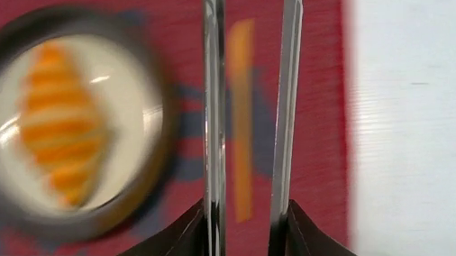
how wide the croissant at (62, 126) is, in millimetres? Roughly is fine. Number only.
Answer:
70
How long is the croissant at (62, 126) from one end to the other, in millimetres? Roughly is fine. Number only.
Answer:
117
Give the depth of the croissant at (62, 126) relative to the camera. (in millimetres) Roughly is fine. Number only.
Answer:
295
Give an estimate of the distance between the croissant at (62, 126) and the plate at (127, 77). (in millimetres) Roughly is fine. Number only.
Answer:
75
distance from camera to the plate at (127, 77), in millimetres? Roughly is fine. Number only.
Answer:
332
